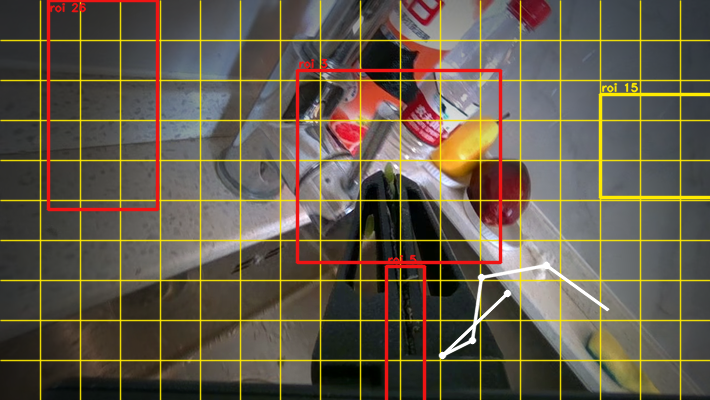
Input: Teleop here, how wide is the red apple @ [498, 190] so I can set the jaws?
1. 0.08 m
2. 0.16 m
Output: 1
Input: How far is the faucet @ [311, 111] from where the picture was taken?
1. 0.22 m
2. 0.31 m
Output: 1
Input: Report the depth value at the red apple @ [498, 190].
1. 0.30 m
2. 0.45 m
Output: 2
